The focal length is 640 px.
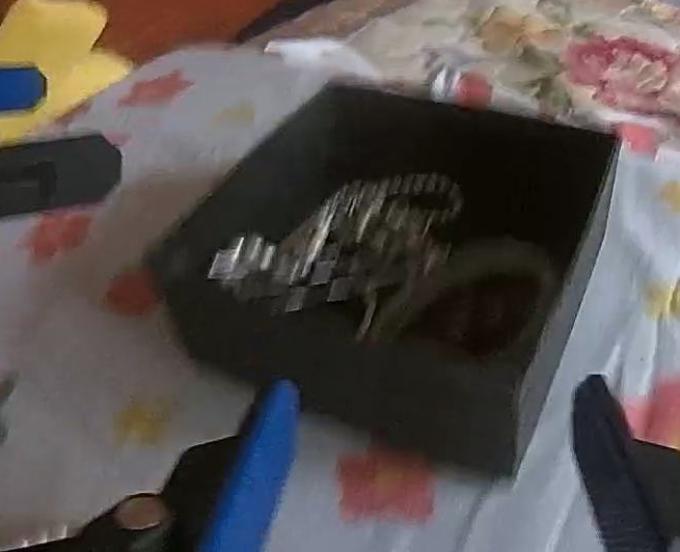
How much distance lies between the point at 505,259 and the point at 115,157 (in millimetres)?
131

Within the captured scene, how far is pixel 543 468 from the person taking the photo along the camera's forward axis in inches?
7.44

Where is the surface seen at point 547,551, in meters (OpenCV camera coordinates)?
(0.058, 0.082, 0.169)

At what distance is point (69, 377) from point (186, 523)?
193 mm

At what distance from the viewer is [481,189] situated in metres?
0.26

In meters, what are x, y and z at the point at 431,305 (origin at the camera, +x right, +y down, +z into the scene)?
(0.032, 0.011, 0.225)

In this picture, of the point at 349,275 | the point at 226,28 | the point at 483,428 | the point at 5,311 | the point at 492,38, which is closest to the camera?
the point at 483,428

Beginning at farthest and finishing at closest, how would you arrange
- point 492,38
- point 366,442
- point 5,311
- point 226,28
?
point 226,28 → point 492,38 → point 5,311 → point 366,442

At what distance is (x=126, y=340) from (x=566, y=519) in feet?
0.59

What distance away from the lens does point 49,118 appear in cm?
65.5

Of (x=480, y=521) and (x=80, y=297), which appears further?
(x=80, y=297)

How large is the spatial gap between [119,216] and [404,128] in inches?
6.14

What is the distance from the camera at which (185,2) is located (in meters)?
1.02

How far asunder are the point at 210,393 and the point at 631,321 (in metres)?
0.16

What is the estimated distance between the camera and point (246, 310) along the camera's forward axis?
18.6 centimetres

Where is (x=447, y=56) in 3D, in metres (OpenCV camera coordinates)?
(0.168, -0.351, 0.973)

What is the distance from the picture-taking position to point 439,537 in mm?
178

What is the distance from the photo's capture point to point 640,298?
233 mm

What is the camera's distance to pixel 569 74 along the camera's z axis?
91.3 cm

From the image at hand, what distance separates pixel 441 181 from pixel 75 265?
0.590ft

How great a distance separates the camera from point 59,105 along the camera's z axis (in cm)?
66.2

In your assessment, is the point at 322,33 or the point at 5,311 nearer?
the point at 5,311
